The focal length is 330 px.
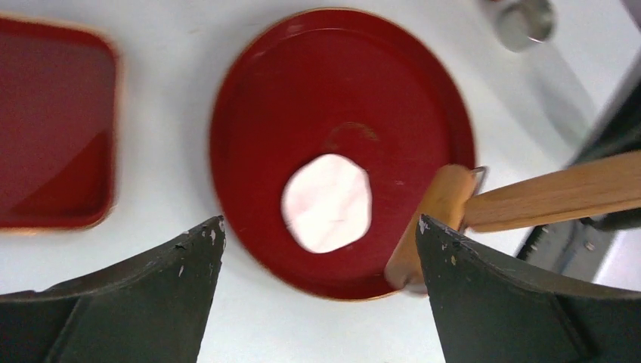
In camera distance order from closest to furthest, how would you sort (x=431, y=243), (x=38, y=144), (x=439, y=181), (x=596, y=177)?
(x=431, y=243) → (x=596, y=177) → (x=439, y=181) → (x=38, y=144)

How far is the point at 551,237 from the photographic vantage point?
17.67 inches

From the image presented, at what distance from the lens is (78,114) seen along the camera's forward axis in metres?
0.273

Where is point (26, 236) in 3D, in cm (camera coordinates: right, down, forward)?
(-23.6, 4.3, 25.7)

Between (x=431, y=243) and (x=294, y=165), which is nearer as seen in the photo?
(x=431, y=243)

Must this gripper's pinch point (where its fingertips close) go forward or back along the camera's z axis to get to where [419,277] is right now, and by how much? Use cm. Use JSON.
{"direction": "forward", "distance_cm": 4.4}

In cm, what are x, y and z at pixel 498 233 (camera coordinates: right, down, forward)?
(22.9, 6.7, 42.2)

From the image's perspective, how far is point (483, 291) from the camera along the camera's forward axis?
0.085 m

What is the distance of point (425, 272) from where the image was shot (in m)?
0.133

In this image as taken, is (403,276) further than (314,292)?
No

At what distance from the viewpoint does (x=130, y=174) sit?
28.5cm

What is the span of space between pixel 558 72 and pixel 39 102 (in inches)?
24.87

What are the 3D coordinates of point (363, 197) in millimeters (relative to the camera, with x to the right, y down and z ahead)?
(44, 17, 353)

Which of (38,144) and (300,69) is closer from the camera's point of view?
(38,144)

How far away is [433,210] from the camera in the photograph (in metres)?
0.219

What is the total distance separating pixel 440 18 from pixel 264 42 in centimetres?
23.7

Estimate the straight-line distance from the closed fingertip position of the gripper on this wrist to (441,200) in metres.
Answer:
0.109

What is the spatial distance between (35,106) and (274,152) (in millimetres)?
200

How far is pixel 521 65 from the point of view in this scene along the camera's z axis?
17.95 inches

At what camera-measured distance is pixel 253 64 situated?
1.069ft

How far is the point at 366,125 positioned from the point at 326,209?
105mm

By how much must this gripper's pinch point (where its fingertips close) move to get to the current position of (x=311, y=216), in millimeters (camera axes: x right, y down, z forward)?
(-10, 16, 182)

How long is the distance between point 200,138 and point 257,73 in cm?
8.6

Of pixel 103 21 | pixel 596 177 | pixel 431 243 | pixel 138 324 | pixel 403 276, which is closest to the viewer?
pixel 138 324

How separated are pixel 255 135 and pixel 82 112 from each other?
5.81 inches

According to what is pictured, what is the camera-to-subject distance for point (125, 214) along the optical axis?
28.2 cm

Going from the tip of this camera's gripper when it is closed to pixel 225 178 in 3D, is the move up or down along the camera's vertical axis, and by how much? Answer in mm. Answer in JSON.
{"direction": "up", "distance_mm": 23}
